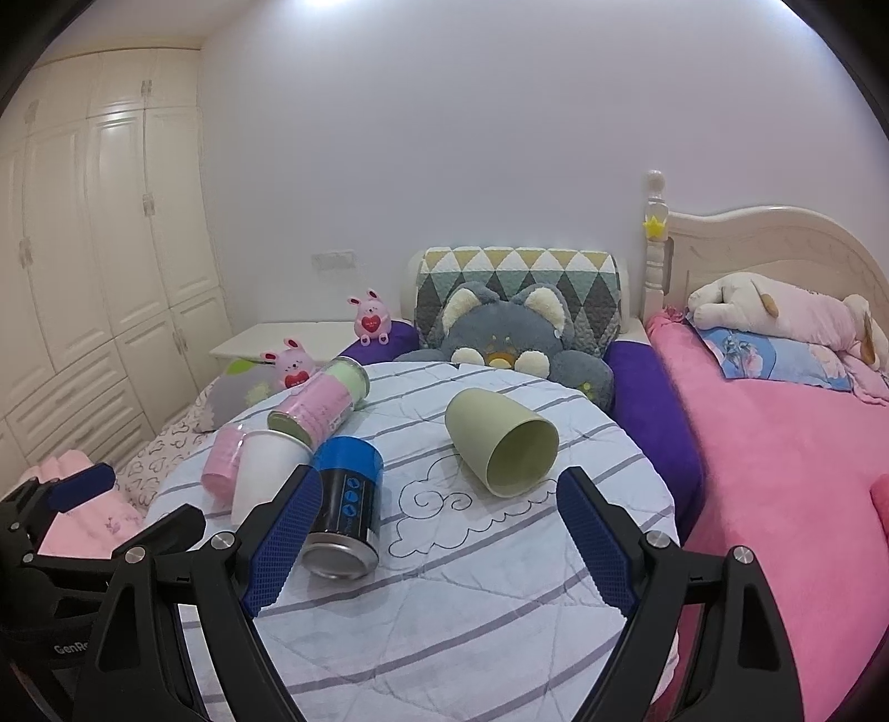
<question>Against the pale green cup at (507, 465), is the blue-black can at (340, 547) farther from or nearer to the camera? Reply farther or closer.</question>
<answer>closer</answer>
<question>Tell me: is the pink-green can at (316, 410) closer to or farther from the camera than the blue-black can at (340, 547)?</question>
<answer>farther</answer>
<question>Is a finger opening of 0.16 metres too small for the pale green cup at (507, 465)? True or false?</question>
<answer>false</answer>
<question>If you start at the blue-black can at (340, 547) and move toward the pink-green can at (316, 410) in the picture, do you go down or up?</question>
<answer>up</answer>
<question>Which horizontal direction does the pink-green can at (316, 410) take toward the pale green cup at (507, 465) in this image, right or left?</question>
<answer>right</answer>
